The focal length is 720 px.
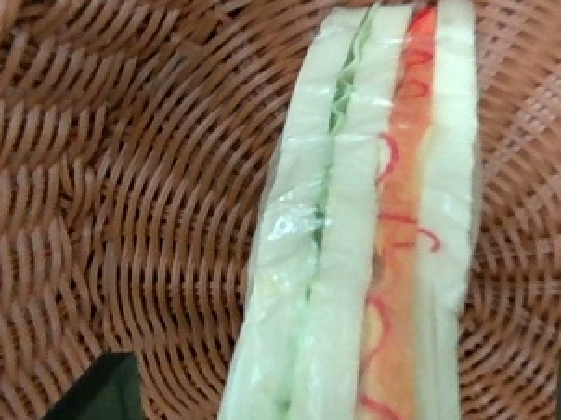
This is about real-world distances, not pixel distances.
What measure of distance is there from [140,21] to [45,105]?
3.8 cm

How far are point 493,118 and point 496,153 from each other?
1.2 centimetres

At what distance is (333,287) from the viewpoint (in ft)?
0.507

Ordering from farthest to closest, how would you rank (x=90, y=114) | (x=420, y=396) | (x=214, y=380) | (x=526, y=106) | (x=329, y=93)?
(x=214, y=380), (x=90, y=114), (x=526, y=106), (x=329, y=93), (x=420, y=396)

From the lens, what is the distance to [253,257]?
17.3 centimetres

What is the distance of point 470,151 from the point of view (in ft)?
0.577

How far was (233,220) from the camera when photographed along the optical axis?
0.252 meters

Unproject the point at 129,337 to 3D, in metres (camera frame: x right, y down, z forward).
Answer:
(-0.051, 0.044, 0.270)

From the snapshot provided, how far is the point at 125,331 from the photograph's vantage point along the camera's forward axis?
0.883 ft

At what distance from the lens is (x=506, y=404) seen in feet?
0.825

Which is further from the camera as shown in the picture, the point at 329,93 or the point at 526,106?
the point at 526,106

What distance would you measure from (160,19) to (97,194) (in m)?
0.065

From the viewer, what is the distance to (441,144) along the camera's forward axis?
0.572 feet

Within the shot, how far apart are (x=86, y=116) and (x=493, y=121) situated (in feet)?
0.430

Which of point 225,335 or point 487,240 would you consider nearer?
point 487,240

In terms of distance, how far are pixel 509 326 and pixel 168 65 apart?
0.474ft

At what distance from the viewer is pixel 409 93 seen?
0.184m

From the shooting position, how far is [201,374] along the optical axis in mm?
267

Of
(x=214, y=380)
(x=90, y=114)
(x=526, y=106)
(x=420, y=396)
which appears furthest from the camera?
(x=214, y=380)

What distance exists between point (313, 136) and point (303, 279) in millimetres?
43

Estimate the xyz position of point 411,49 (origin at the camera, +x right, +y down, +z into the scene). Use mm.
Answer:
(36, -45, 195)

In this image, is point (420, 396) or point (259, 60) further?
point (259, 60)

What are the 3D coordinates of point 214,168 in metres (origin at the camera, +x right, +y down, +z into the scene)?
(-0.021, -0.014, 0.249)
